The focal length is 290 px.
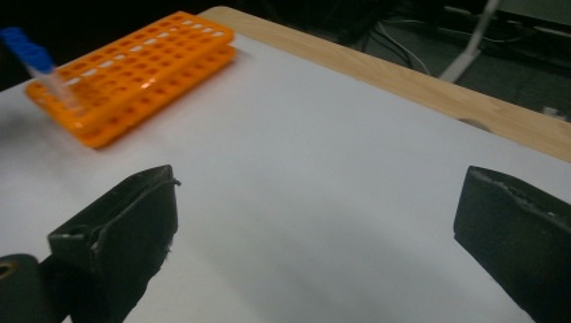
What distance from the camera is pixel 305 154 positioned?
0.318 metres

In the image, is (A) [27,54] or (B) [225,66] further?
(B) [225,66]

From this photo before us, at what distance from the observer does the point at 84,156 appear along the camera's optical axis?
1.092 feet

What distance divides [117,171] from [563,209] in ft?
1.147

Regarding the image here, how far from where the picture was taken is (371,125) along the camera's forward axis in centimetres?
34.1

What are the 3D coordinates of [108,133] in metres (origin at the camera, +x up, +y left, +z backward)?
(0.030, 0.198, -0.327)

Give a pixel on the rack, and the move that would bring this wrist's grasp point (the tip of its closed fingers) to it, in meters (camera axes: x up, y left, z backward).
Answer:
[135,74], offset (0.110, 0.189, -0.238)

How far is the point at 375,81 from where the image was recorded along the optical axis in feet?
1.404

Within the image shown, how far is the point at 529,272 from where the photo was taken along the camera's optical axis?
0.065m

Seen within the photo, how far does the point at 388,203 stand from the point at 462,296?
3.57 inches

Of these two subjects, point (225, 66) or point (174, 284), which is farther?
point (225, 66)

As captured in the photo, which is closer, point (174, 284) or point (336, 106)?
point (174, 284)

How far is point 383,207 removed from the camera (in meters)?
0.271

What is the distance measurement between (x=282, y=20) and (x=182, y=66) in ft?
4.279

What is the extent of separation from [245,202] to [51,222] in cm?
18.7

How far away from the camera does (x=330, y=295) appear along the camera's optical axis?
22.5cm

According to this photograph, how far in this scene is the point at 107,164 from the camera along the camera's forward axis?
323mm

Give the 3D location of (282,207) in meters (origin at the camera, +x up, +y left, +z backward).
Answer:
(-0.044, 0.003, -0.277)
